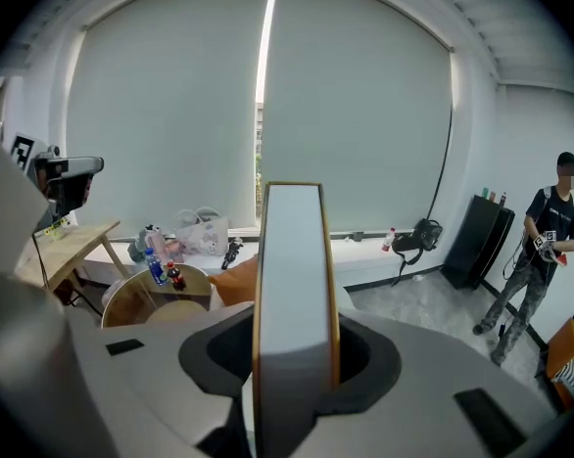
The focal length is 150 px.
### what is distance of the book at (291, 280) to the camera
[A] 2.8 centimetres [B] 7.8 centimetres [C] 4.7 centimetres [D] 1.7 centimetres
B

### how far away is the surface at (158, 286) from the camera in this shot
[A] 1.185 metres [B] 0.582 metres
B

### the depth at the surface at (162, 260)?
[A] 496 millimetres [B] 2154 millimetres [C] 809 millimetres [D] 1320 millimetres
C

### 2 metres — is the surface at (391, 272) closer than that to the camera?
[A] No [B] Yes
B

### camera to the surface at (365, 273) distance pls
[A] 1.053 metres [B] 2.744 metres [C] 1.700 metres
A

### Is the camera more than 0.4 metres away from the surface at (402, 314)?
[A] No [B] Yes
B

